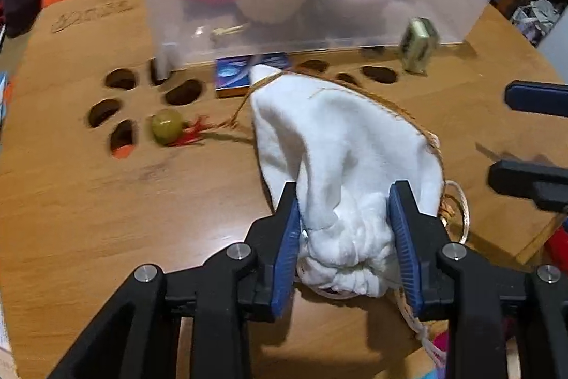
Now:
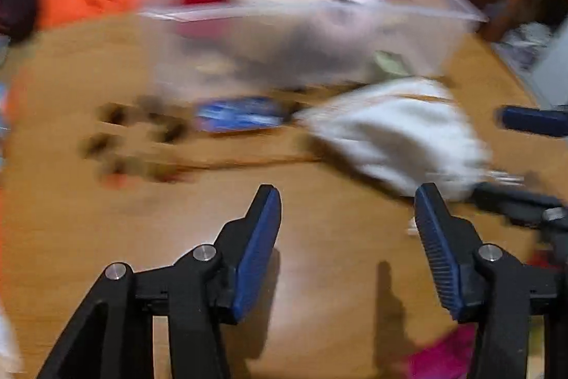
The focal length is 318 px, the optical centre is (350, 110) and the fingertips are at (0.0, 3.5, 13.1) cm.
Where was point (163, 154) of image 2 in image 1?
[172, 118]
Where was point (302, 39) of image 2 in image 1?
out of view
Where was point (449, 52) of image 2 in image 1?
[469, 17]
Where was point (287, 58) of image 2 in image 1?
[303, 19]
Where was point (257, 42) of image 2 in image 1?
out of view
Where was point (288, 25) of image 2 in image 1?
out of view
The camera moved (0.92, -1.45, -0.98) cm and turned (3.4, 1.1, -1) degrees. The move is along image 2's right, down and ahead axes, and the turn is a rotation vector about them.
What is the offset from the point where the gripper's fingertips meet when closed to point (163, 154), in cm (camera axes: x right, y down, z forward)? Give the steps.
Same point in image 1: (172, 118)
Lens distortion: too large to triangulate
Depth ≈ 17.1 cm
Right of the camera ≈ -11.6 cm
Down from the camera ≈ 2.7 cm
From the fingertips = (right, down, depth) - fingertips = (-11.6, 2.7, 17.1) - (0.0, 3.5, 13.1) = (-11.6, -0.8, 4.0) cm
If I closed now, would that point be between the fingertips? no
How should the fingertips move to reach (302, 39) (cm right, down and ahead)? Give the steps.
Same point in image 1: out of view, so can't triangulate
Depth ≈ 19.4 cm
Right of the camera ≈ -3.0 cm
Down from the camera ≈ -4.5 cm
From the fingertips = (right, down, depth) - fingertips = (-3.0, -4.5, 19.4) - (0.0, 3.5, 13.1) = (-3.0, -8.0, 6.3) cm
If I closed now, would that point be between the fingertips? no
